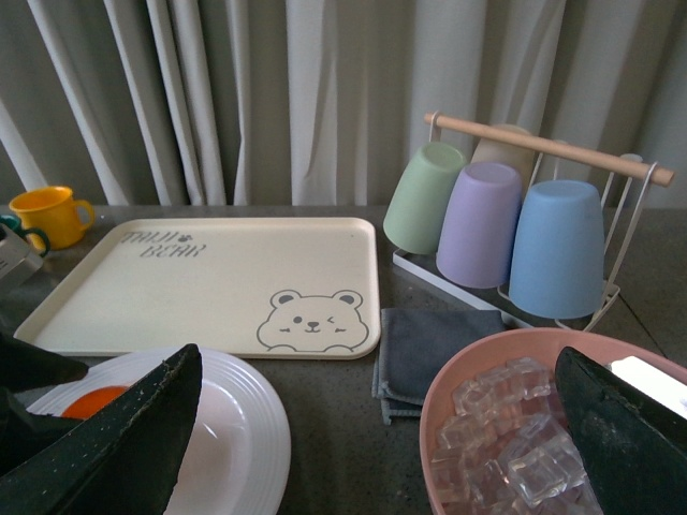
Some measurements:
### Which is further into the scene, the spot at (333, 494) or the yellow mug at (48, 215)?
the yellow mug at (48, 215)

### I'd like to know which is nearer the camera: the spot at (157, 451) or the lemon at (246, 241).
I can't tell, because I don't see any lemon.

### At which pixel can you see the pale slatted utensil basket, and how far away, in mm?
I don't see a pale slatted utensil basket.

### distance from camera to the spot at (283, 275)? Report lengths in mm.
528 millimetres

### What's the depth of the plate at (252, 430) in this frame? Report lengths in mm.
322 millimetres

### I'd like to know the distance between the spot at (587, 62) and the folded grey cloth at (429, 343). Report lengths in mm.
431 millimetres

